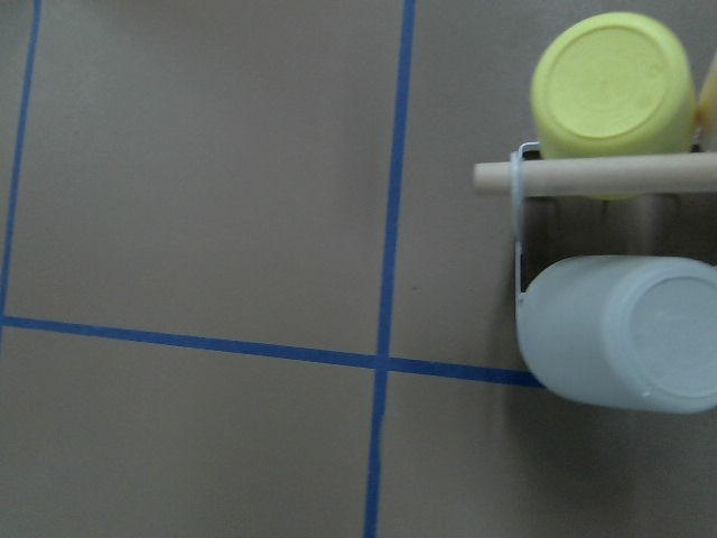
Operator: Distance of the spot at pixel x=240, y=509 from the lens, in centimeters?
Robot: The spot at pixel x=240, y=509 sits about 40.6 cm away.
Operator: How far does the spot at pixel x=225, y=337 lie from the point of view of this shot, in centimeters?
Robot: Roughly 42.6 cm from the viewpoint.
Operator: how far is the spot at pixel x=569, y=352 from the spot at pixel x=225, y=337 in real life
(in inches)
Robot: Around 11.4 in.
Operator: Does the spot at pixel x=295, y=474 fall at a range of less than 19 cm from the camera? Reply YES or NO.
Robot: NO
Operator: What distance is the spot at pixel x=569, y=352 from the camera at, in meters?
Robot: Somewhere near 0.216 m.
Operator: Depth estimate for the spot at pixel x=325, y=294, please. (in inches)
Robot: Its depth is about 15.8 in.
